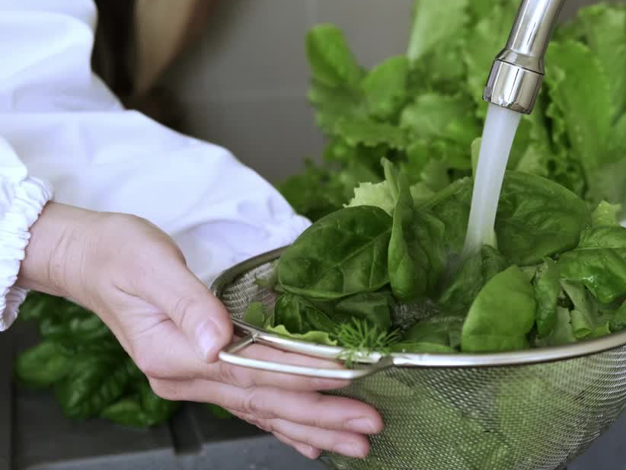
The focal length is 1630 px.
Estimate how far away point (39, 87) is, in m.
1.011
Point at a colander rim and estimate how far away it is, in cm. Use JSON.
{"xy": [445, 359], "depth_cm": 71.3}
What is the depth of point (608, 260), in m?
0.782
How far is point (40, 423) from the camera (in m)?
1.067
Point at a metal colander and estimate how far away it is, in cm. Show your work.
Position in the image: (466, 398)
Opposite edges: (220, 356), (618, 414)
Apparent span = sqrt((618 - 220)^2 + (414 - 356)^2) = 402 px
Physical span: about 18.6 cm
Depth = focal length * physical span / apparent span = 1630 * 18.6 / 402 = 75.4 cm
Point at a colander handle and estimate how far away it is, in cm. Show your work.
Position in the image: (295, 369)
Opposite edges: (219, 353), (391, 366)
Apparent span = sqrt((391 - 219)^2 + (366 - 353)^2) = 172 px
Physical span: about 7.3 cm
Depth = focal length * physical span / apparent span = 1630 * 7.3 / 172 = 69.2 cm
